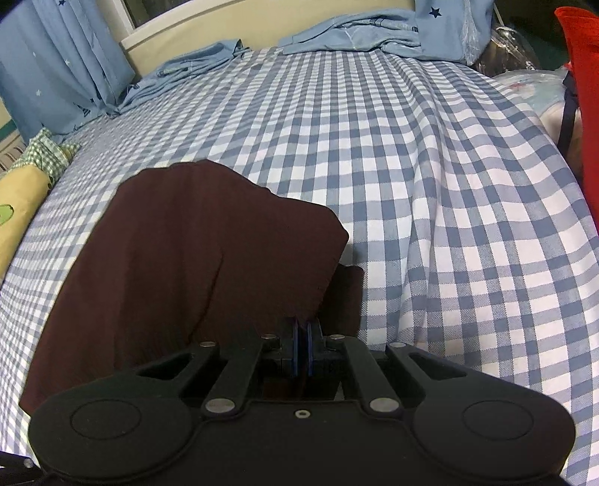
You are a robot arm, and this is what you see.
* **pixel column 309, row 245 distance to camera:** 19 cm.
* **bed (x, y):** column 431, row 194
